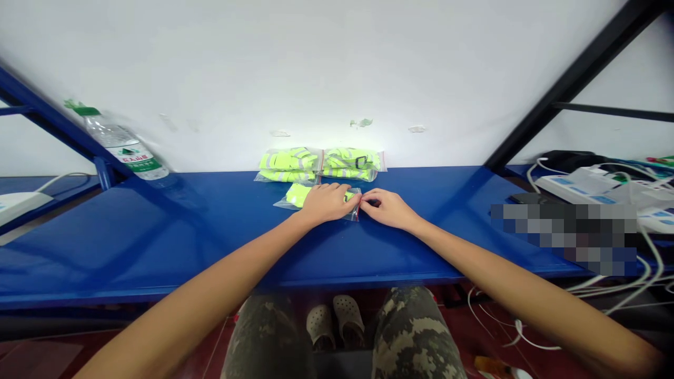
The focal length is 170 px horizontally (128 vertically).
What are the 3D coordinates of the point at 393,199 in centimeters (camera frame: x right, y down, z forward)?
(10.1, 2.3, 29.3)

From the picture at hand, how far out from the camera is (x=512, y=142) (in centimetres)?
47.8

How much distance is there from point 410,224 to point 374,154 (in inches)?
11.40

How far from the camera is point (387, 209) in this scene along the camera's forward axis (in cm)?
28.6

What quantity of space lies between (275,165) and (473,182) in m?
0.68

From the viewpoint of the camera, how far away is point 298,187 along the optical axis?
1.246ft

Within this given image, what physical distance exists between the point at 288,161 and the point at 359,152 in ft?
0.62

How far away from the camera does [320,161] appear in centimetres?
43.3

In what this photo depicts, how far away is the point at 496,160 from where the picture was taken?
0.52 meters

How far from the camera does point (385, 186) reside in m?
0.57

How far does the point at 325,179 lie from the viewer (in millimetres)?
481

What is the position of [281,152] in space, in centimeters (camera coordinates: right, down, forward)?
(-14.6, -13.1, 43.8)

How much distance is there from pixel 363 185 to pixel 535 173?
1.879 feet

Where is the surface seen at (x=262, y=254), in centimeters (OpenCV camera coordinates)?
(-9.9, 11.3, 22.1)

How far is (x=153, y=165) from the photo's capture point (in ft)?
1.49

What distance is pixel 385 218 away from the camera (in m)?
0.28
